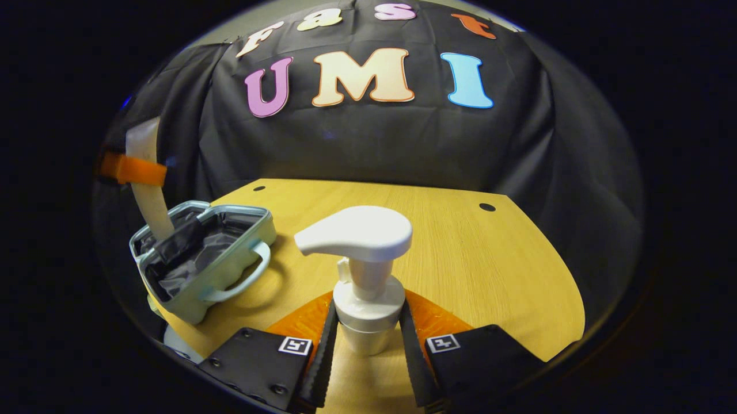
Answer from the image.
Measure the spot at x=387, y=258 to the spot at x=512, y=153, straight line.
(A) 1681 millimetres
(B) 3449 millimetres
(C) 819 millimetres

C

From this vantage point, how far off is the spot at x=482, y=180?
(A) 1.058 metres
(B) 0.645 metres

B

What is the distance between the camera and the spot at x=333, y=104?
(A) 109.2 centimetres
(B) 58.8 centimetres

B

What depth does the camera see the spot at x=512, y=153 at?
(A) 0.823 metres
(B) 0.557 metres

B

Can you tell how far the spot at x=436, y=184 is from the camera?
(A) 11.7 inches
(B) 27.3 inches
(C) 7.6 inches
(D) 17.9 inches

B

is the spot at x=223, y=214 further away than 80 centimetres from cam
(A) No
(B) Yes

A

